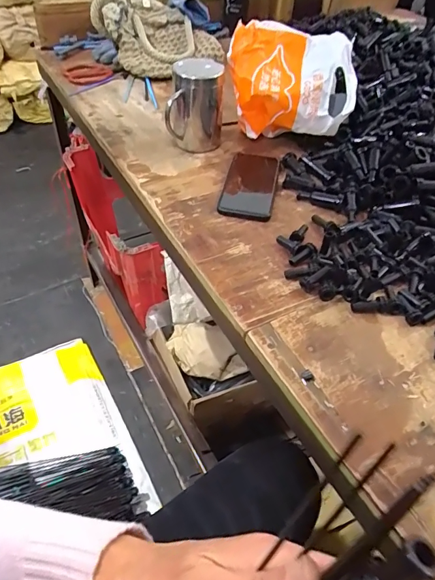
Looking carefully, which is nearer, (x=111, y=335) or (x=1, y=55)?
(x=111, y=335)

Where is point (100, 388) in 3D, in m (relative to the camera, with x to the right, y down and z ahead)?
(-0.323, 0.274, 1.163)

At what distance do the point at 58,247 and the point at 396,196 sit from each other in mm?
1287

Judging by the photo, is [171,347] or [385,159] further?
[171,347]

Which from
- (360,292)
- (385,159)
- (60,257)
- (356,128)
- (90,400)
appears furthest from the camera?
(60,257)

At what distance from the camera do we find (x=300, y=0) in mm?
1161

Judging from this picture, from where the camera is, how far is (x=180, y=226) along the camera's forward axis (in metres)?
0.550

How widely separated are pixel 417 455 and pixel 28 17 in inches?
84.47

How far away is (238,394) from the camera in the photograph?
0.961m

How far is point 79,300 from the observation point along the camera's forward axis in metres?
1.349

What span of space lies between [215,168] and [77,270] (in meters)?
0.977

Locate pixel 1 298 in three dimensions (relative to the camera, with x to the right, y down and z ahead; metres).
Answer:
(-0.709, 0.027, 1.377)

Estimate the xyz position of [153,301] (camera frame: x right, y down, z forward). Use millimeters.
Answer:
(-171, 31, 1123)

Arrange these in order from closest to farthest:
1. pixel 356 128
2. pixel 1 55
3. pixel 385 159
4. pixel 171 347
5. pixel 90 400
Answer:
pixel 385 159 → pixel 356 128 → pixel 171 347 → pixel 90 400 → pixel 1 55

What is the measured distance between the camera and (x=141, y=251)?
2.853 ft

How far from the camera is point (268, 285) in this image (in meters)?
0.488

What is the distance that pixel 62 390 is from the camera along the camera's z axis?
115.8cm

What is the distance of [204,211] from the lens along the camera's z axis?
57.5cm

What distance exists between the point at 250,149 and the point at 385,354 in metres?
0.429

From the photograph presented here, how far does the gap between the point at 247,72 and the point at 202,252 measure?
31.0 centimetres

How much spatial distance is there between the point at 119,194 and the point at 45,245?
1.733 ft

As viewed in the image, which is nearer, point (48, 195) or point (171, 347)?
point (171, 347)

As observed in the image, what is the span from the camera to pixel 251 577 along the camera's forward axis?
18.4 centimetres
